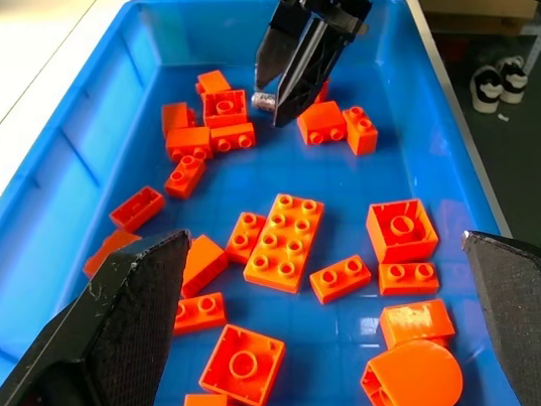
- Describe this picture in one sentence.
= A robot's gripper is over a blue bin scattered with orange toy building bricks, with another black gripper reaching in from the top.
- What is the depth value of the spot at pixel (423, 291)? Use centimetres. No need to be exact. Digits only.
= 20
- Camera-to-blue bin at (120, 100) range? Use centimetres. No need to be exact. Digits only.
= 29
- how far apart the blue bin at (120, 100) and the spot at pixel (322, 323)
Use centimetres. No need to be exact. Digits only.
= 21
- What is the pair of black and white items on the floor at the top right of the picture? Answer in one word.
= Shoes
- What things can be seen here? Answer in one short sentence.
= There are orange toy bricks, a blue bin, black gripper parts and a pair of shoes.
